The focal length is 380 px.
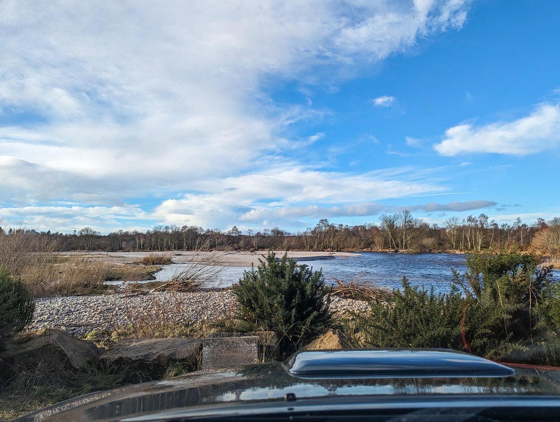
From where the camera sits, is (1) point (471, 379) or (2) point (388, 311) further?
(2) point (388, 311)

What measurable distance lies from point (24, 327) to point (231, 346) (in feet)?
13.7

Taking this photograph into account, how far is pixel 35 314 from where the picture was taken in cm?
1066

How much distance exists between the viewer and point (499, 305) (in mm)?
4930

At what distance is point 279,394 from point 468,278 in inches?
204

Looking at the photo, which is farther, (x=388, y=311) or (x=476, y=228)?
(x=476, y=228)

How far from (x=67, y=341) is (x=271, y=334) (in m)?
2.97

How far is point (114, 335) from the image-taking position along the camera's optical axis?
24.9 feet

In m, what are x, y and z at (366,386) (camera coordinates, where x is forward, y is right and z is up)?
(1.53, 0.34, -0.70)

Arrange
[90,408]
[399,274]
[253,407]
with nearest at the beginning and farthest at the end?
[253,407], [90,408], [399,274]

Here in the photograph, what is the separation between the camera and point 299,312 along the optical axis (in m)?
6.20

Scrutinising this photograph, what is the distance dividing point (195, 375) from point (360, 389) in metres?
1.05

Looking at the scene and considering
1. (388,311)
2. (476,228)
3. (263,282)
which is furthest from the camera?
(476,228)

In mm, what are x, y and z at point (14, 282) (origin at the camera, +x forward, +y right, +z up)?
(6562, -4574, -1225)

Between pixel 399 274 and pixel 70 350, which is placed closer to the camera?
pixel 70 350

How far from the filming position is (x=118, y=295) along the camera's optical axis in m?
14.1

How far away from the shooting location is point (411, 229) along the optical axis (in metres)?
72.0

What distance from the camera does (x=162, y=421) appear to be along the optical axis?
1.37m

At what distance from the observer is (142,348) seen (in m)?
5.62

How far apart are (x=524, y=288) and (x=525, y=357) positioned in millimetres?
1228

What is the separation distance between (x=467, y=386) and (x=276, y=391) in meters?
0.77

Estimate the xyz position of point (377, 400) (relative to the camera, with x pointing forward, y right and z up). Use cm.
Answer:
(138, 35, -69)

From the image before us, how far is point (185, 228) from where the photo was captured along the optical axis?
3747 cm
